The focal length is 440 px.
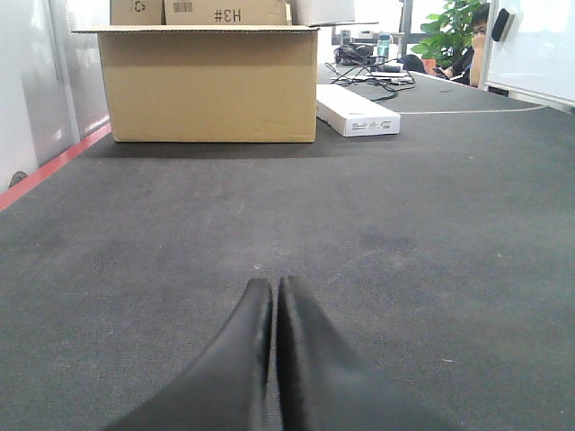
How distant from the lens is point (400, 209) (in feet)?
2.088

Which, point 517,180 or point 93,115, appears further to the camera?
point 93,115

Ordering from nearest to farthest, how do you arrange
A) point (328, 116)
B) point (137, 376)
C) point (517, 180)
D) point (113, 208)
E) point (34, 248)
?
point (137, 376), point (34, 248), point (113, 208), point (517, 180), point (328, 116)

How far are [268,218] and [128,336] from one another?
0.890 feet

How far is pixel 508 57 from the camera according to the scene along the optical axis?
1632 mm

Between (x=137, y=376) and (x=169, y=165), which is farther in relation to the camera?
(x=169, y=165)

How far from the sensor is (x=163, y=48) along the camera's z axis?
907mm

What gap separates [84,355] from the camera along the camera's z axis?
0.362 m

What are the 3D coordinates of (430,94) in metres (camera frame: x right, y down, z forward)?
(0.562, -0.375, 1.656)

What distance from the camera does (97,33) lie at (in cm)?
87.3

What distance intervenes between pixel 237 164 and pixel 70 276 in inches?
16.76

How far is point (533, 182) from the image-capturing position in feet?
2.436

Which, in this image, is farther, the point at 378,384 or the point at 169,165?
the point at 169,165

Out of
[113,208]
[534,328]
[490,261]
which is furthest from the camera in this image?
[113,208]

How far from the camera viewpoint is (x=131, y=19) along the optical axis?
95.0 cm

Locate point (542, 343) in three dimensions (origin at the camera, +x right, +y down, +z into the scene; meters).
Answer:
(0.219, 0.123, 0.373)

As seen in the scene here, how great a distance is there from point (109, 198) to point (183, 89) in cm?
35.8

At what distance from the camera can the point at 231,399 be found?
65 mm

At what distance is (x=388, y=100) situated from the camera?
1555 mm

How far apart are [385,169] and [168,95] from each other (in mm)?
484

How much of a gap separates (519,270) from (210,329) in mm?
331

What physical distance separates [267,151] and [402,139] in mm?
322

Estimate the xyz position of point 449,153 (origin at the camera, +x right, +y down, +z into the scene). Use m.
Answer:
(0.350, -0.088, 0.916)
